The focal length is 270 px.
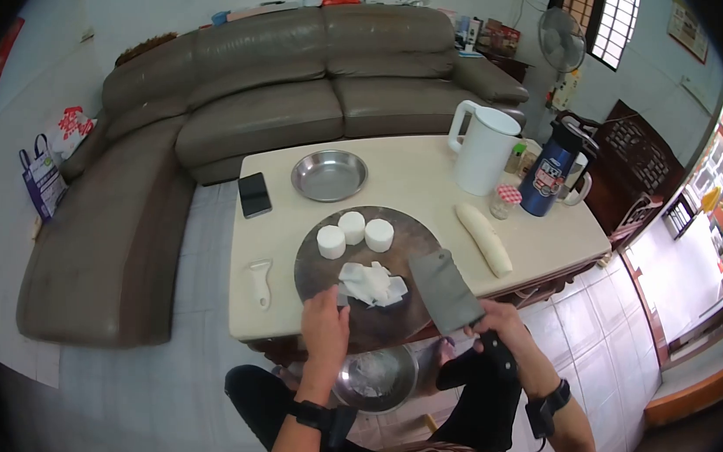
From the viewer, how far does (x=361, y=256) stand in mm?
549

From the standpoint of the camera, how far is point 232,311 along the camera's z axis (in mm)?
500

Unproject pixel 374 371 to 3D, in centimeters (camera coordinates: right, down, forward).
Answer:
(4.9, 51.2, 84.7)

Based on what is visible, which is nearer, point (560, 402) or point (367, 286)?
point (560, 402)

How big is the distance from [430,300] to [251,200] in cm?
52.3

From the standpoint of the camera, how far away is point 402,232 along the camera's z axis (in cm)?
59.9

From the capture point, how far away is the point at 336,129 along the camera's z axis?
4.150 feet

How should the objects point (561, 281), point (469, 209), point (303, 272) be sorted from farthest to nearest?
point (561, 281)
point (469, 209)
point (303, 272)

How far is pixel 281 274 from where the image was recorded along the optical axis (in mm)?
551

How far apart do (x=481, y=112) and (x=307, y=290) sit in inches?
23.93

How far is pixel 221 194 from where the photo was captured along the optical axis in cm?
139.8

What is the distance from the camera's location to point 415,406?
747 mm

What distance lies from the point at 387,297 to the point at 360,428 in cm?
59.2

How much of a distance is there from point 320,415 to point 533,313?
3.739ft

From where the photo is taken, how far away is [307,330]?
15.65 inches

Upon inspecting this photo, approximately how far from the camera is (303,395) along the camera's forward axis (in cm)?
31.6

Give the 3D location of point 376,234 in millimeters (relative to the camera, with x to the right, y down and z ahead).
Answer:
(30, 16, 530)

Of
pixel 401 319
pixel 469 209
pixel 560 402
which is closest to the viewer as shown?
pixel 560 402

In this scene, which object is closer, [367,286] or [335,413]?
[335,413]

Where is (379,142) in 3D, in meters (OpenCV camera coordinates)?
(0.063, -0.288, 0.891)

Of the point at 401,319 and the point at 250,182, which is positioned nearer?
the point at 401,319

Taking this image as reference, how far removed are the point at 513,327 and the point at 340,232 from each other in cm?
36.1

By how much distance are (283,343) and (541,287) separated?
970 millimetres
